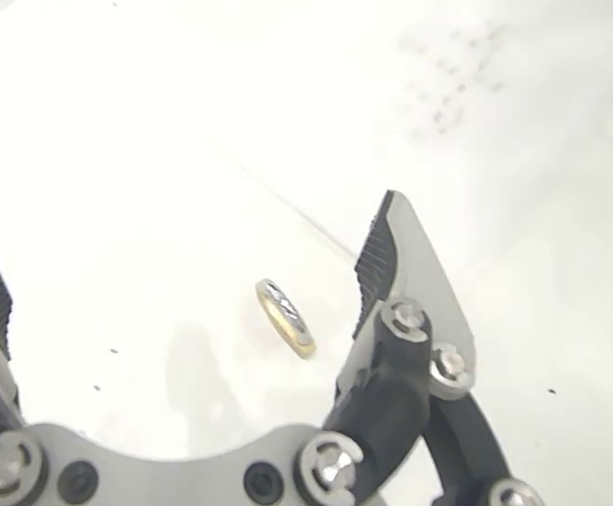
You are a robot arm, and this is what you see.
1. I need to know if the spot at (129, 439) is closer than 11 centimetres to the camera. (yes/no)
no
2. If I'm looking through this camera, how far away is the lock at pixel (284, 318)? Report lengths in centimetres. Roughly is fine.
23 centimetres
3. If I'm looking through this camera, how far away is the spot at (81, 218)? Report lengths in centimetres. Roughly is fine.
29 centimetres
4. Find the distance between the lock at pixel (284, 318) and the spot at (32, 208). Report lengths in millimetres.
208 millimetres
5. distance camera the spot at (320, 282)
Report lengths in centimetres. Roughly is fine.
29 centimetres
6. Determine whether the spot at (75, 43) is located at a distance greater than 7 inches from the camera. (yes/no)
yes
